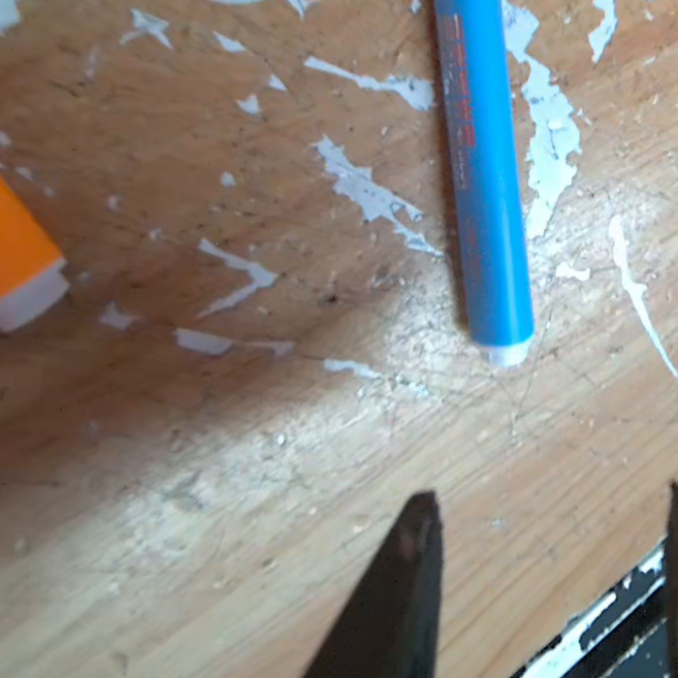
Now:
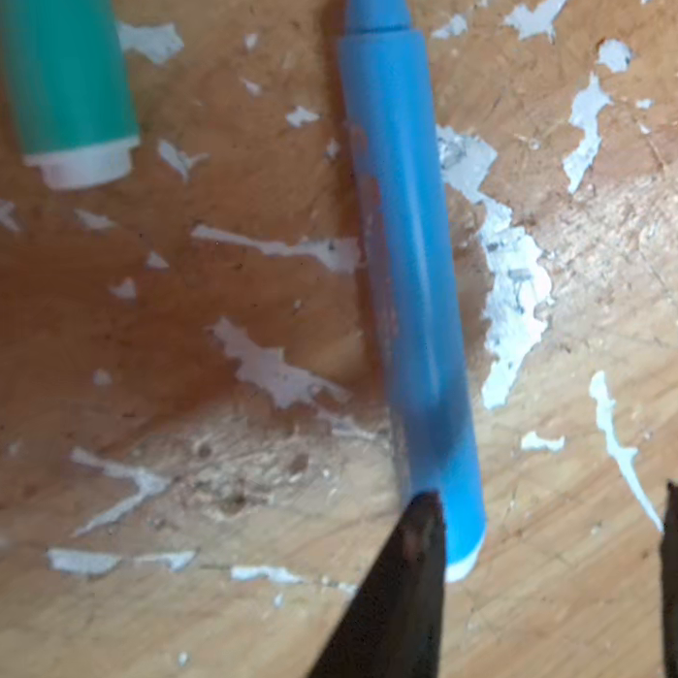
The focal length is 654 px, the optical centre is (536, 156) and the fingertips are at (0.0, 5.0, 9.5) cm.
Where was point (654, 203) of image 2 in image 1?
[657, 77]
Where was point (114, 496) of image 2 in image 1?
[232, 285]
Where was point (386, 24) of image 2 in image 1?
out of view
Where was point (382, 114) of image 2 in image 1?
out of view
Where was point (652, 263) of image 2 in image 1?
[656, 127]
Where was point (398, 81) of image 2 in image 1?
out of view
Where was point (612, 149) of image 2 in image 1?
[625, 30]
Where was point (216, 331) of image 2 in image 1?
[320, 148]
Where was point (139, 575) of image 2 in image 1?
[248, 359]
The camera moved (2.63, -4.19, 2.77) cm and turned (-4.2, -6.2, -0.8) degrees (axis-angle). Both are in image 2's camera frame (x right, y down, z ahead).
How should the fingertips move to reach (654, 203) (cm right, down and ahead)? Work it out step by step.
Same point in image 1: (657, 77)
Lens distortion: small
With the camera's turn undone = (657, 77) rotated by (4.2, 6.2, 0.8) degrees = (735, 27)
Shift in y = 27 - 203 = -176 px
Pixels from centre = 27 - 156 = -129 px
Depth = (focal length * move down - pixels from centre * move ahead) / shift = (654 * (-4.19) - (-129) * 2.77) / (-176) = (-2740.26 - (-357.33)) / (-176) = -2382.93 / (-176) = 13.5 cm
Right of the camera = (x - centre x) * depth / focal length = (654 - 536) * 13.5 / 654 = 2.4 cm
Down from the camera = (y - centre y) * depth / focal length = (203 - 156) * 13.5 / 654 = 1.0 cm
From the fingertips = (right, down, depth) - fingertips = (2.4, 1.0, 13.5) - (0.0, 5.0, 9.5) = (2.4, -4.0, 4.0) cm
Between the fingers? no
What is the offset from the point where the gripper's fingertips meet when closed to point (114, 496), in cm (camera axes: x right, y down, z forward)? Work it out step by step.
Same point in image 1: (232, 285)
Lens distortion: small
With the camera's turn undone = (232, 285) rotated by (4.2, 6.2, 0.8) degrees = (316, 228)
Shift in y = 228 - 496 = -268 px
Pixels from centre = 228 - 156 = 72 px
Depth = (focal length * move down - pixels from centre * move ahead) / shift = (654 * (-4.19) - 72 * 2.77) / (-268) = (-2740.26 - 199.44) / (-268) = -2939.7 / (-268) = 11.0 cm
Right of the camera ~ -7.1 cm
Down from the camera ~ 5.4 cm
From the fingertips = (right, down, depth) - fingertips = (-7.1, 5.4, 11.0) - (0.0, 5.0, 9.5) = (-7.1, 0.4, 1.5) cm
Between the fingers? no
